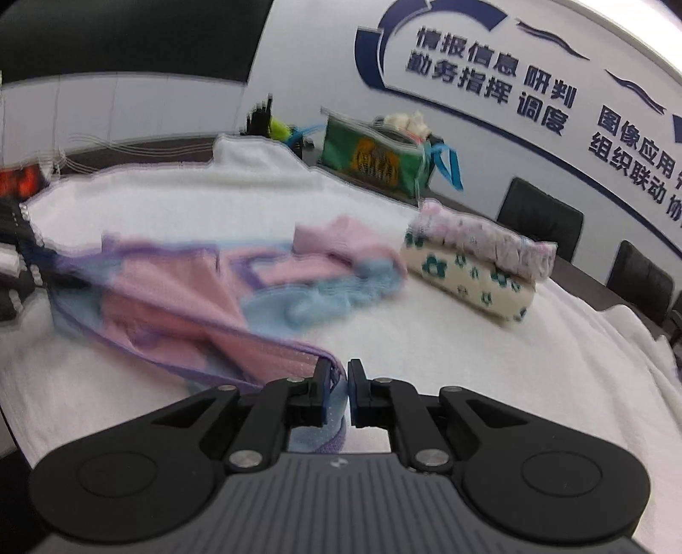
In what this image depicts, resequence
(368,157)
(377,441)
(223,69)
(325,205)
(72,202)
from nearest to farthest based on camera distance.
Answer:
1. (377,441)
2. (72,202)
3. (325,205)
4. (368,157)
5. (223,69)

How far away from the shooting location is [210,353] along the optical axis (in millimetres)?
156

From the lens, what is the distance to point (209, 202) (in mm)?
403

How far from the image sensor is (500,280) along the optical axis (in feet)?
1.069

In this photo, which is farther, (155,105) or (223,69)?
(223,69)

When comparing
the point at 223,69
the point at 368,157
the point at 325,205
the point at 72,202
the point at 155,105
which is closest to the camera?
the point at 72,202

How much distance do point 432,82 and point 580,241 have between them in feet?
5.799

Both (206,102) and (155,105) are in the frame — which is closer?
(155,105)

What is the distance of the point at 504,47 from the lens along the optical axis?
1705mm

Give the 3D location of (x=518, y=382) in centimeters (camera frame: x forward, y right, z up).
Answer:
(25.9, 17.0, -8.8)

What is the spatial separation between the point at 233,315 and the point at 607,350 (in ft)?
1.715

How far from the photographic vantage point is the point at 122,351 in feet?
0.490

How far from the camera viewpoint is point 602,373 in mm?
309

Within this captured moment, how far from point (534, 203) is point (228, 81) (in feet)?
7.716

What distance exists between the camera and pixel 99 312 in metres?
0.154

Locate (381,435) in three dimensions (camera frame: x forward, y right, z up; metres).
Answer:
(0.174, 0.025, -0.087)

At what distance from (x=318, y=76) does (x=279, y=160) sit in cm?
256.8

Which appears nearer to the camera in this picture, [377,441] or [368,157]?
[377,441]

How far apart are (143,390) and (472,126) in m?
2.658

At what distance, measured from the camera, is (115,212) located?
0.311m

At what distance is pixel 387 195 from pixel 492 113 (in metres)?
2.044

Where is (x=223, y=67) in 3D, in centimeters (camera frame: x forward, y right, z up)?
(189.6, -90.4, 171.9)

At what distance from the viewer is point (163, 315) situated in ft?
0.502
